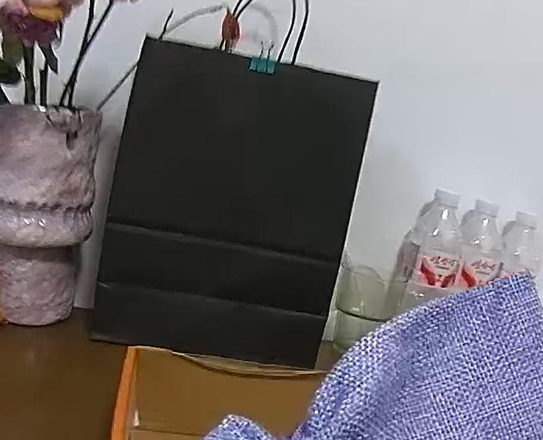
1. Length of the straight line joining the blue woven drawstring pouch near (x=447, y=410) and the open cardboard box near (x=160, y=403)?
[a] 65.5 cm [b] 264.1 cm [c] 32.6 cm [d] 131.5 cm
[c]
2. Quick one: depth of point (x=245, y=228)?
[a] 60.8 cm [b] 89.6 cm
[a]
3. Estimate how far from the lens the black paper bag near (x=237, y=217) is.
[a] 129.1 cm [b] 586.7 cm [c] 60.6 cm [d] 275.2 cm
[c]
4. From the viewpoint of this shot, is the open cardboard box near (x=160, y=403) under 21 cm away?
[a] Yes [b] No
[b]
5. Give me the depth of the blue woven drawstring pouch near (x=447, y=410).
[a] 7.6 cm [b] 14.8 cm [c] 3.9 cm
[b]
6. I want to know how far point (x=459, y=52) is from the black paper bag near (x=237, y=217).
[a] 53.9 cm [b] 18.3 cm [c] 26.2 cm [d] 37.6 cm
[d]
7. Point (x=456, y=370) or point (x=459, y=52), which one's closer?
[a] point (x=456, y=370) [b] point (x=459, y=52)
[a]
